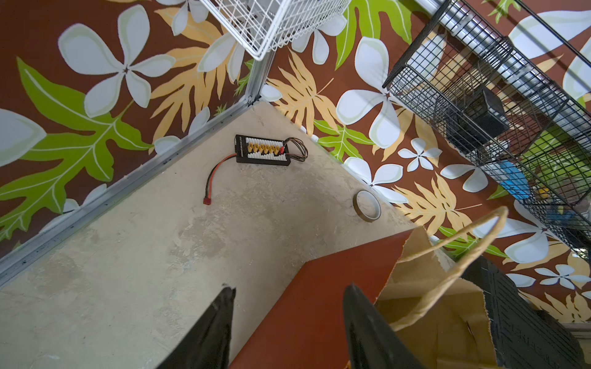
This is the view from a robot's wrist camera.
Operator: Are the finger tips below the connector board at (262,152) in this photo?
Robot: yes
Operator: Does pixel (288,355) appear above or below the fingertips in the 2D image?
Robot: below
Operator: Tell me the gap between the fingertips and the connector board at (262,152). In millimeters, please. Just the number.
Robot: 443
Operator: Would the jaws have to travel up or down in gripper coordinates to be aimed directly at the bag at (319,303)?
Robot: down
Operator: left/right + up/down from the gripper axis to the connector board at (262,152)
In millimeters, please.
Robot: left: 78 and down: 86
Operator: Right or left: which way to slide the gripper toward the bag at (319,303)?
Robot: right
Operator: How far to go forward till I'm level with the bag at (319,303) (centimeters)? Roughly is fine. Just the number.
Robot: 8
